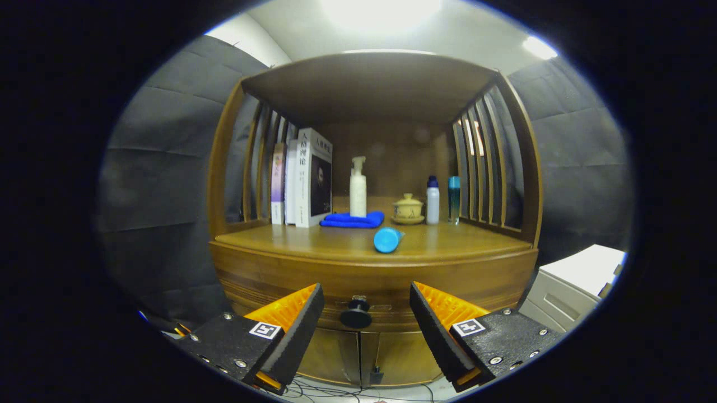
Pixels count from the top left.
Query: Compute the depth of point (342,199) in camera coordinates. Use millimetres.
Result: Roughly 567 mm.
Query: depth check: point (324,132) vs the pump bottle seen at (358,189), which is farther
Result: Point (324,132) sits farther back.
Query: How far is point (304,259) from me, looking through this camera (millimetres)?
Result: Estimated at 218 mm.
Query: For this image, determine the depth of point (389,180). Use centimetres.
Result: Depth: 55.2 cm.
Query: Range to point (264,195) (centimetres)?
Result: About 41.1 cm from the camera.
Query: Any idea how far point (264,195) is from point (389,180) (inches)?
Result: Straight line: 14.1 in.
